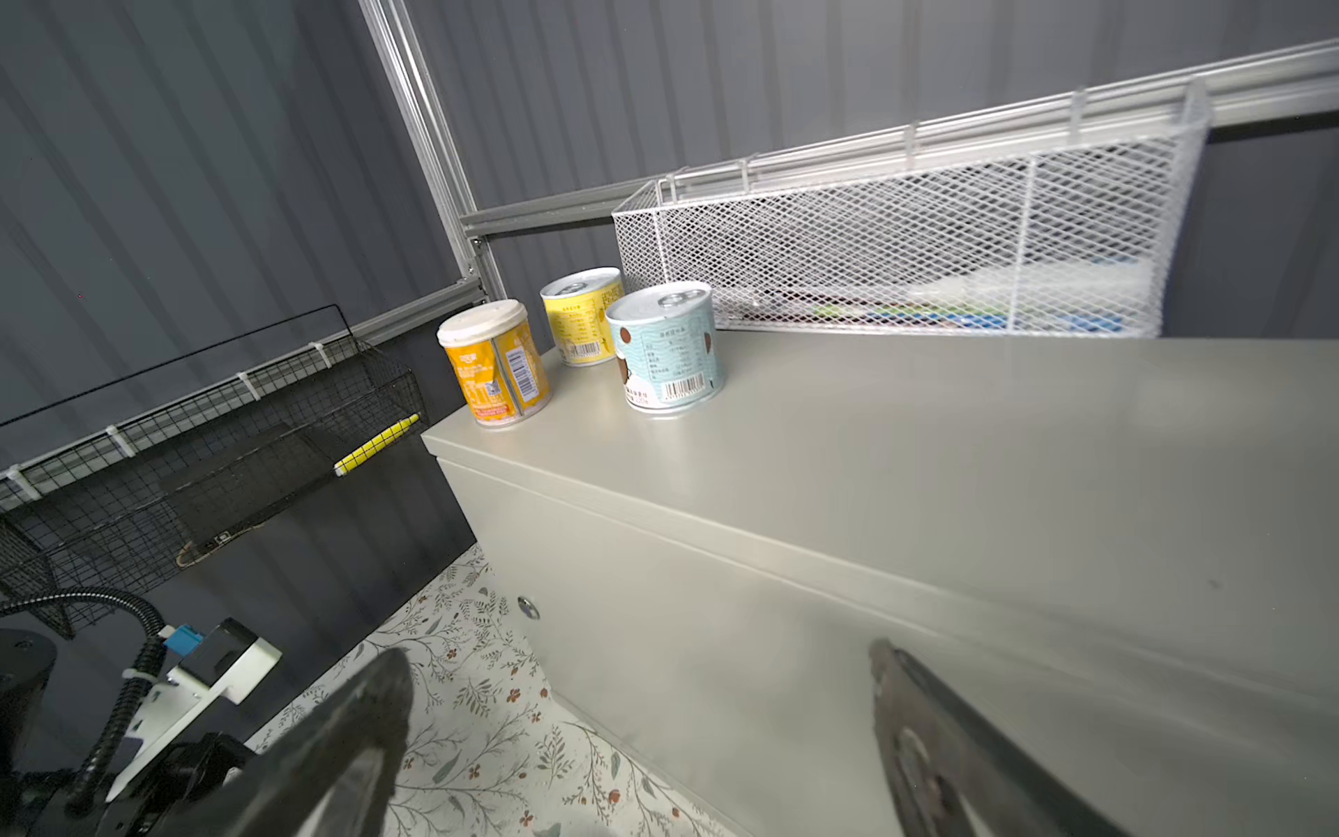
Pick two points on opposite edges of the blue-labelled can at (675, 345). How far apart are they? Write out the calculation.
Actual size ≈ 6.7 cm
Opposite edges: (617, 360), (715, 336)
Size in pixels = √((715 - 617)² + (360 - 336)²) = 101 px
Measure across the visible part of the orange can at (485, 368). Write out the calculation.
Actual size ≈ 5.9 cm
Opposite edges: (458, 380), (535, 347)
Size in pixels = √((535 - 458)² + (380 - 347)²) = 84 px
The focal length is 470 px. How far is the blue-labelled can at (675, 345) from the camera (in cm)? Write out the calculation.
Depth = focal length · actual size / size in pixels = 470 · 6.7 / 101 = 31.2 cm
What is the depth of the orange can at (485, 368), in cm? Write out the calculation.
Depth = focal length · actual size / size in pixels = 470 · 5.9 / 84 = 33.0 cm
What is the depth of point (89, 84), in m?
0.47
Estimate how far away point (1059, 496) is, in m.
0.18
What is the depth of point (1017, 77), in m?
0.33
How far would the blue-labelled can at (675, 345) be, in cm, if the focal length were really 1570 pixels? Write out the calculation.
Depth = focal length · actual size / size in pixels = 1570 · 6.7 / 101 = 104.1 cm
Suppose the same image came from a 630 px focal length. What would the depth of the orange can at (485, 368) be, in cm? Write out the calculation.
Depth = focal length · actual size / size in pixels = 630 · 5.9 / 84 = 44.2 cm
